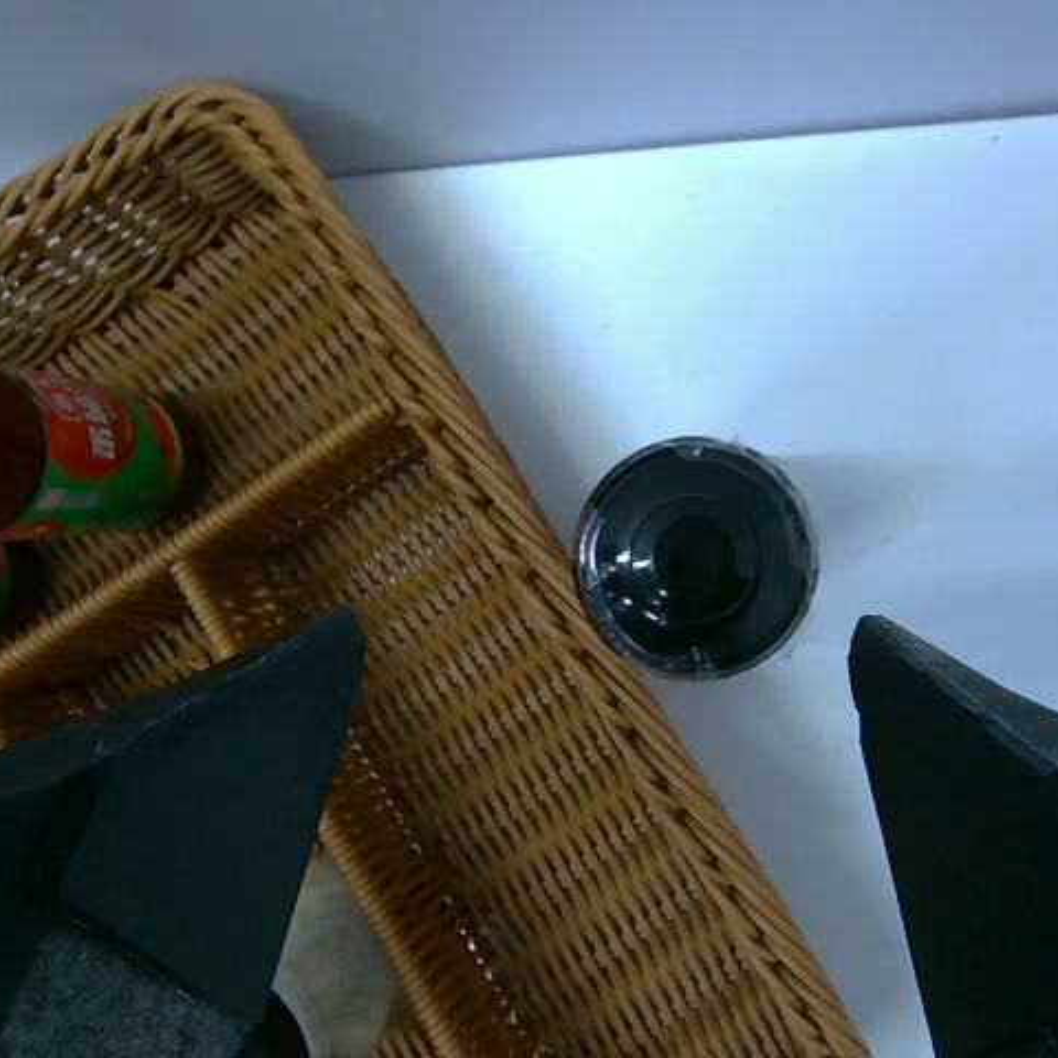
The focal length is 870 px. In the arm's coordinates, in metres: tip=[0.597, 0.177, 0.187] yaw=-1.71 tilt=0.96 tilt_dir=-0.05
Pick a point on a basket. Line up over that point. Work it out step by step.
Basket: pixel (558, 887)
Going straight down, the gripper lands at: (638, 623)
Gap right in the picture ≈ -0.042 m
Gap up in the picture ≈ -0.094 m
Picture right, in the arm's axes = (cos(yaw), sin(yaw)) = (cos(-1.71), sin(-1.71)) = (-0.139, -0.990)
Picture up, in the arm's axes = (-sin(yaw), cos(yaw)) = (0.990, -0.139)
Move = gap right · picture right + gap up · picture up = -0.042 · (-0.139, -0.990) + (-0.094) · (0.990, -0.139) = (-0.087, 0.055) m
Goal = tip + move = (0.597, 0.177) + (-0.087, 0.055) = (0.510, 0.232) m
Distance to move = √((-0.087)² + 0.055²) = 0.103 m
Lined up to begin with (within 0.02 m)? 0.103 ≥ 0.02, so no
